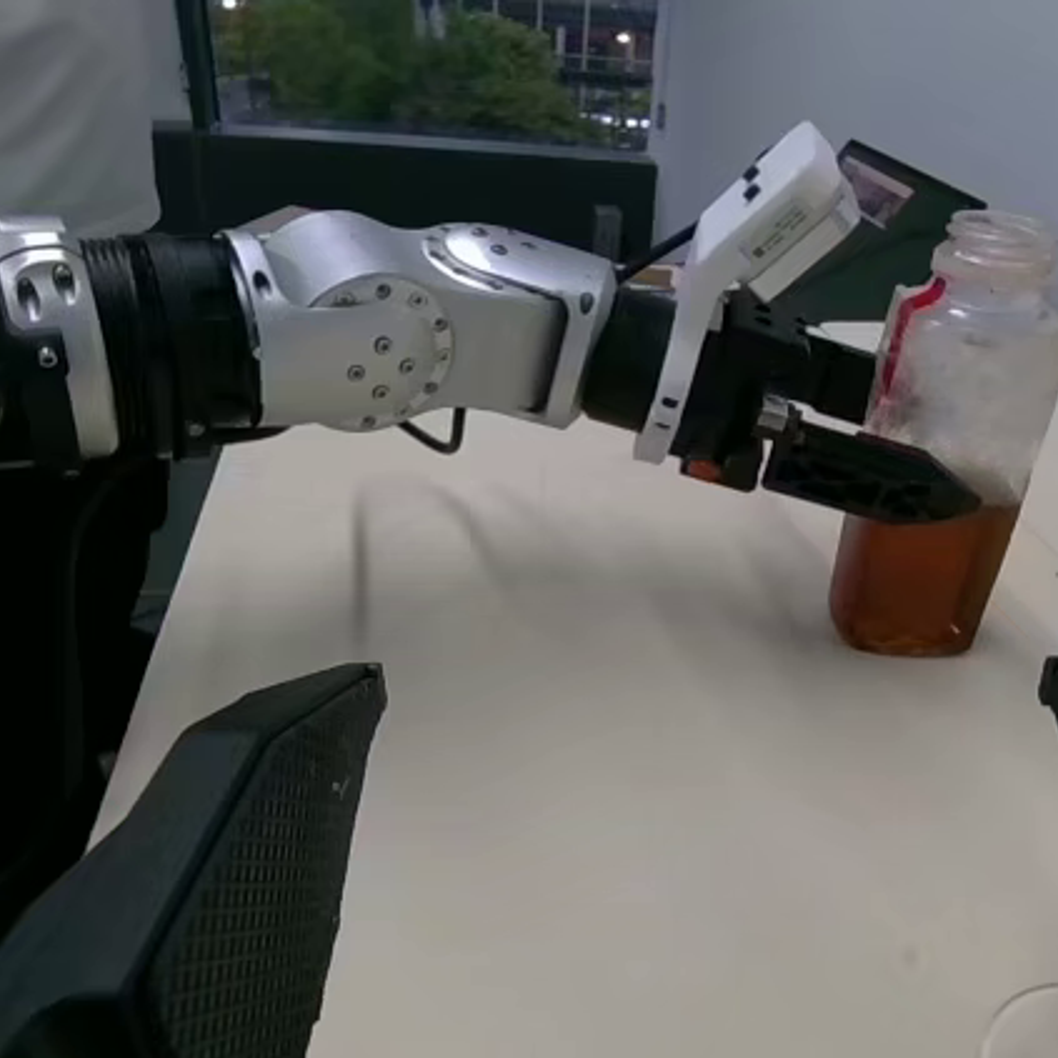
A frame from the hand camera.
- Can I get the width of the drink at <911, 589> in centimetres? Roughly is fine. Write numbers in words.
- Six centimetres
